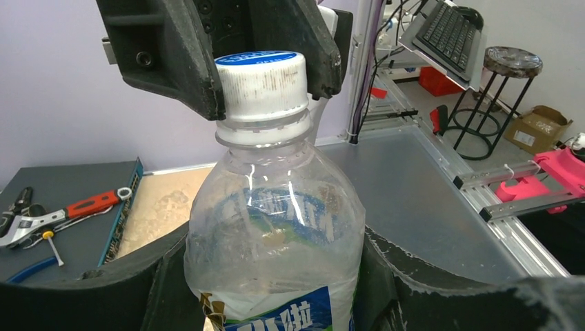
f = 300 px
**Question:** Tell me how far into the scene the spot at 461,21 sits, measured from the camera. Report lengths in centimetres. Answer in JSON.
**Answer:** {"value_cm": 79.2}

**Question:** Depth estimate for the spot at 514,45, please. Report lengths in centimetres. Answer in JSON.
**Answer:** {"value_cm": 238.0}

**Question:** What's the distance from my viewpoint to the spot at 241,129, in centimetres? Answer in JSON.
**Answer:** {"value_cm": 8.8}

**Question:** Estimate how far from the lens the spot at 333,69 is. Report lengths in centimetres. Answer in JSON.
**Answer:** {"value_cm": 9.0}

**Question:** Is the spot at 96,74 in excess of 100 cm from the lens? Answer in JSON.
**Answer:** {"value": false}

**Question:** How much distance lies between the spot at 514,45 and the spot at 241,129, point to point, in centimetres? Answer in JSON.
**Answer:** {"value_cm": 306.0}

